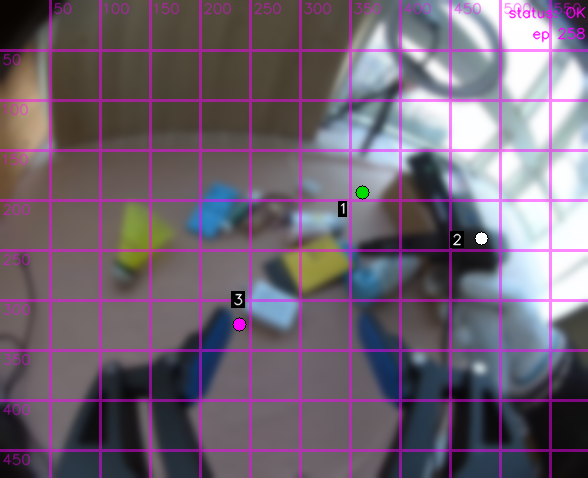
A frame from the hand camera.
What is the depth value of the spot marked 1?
37.8 centimeters
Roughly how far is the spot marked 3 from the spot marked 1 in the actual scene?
29.7 centimeters
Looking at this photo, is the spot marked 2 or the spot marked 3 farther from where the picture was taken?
the spot marked 3
